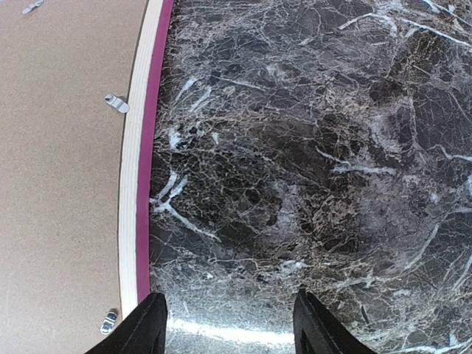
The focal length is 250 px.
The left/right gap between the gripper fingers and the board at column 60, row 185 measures 5.8 inches to the left.
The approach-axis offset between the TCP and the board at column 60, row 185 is 4.0 inches.
